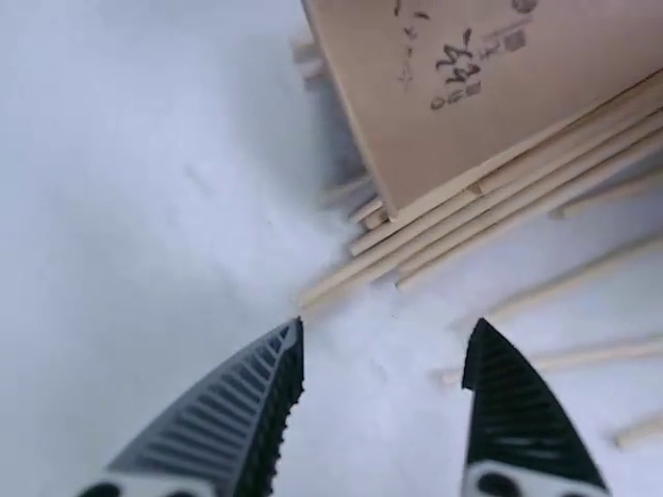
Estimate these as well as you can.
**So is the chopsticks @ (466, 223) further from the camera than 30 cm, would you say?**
No.

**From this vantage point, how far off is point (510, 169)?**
18 cm from the camera.

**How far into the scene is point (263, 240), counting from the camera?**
It's roughly 20 cm from the lens.

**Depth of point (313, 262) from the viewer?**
20 cm.

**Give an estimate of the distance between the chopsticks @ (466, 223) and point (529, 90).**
Best guess: 7 cm.

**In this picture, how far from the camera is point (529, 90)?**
About 13 cm.

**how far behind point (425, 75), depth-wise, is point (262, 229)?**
Just about 8 cm.

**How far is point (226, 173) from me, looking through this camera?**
Depth: 20 cm.

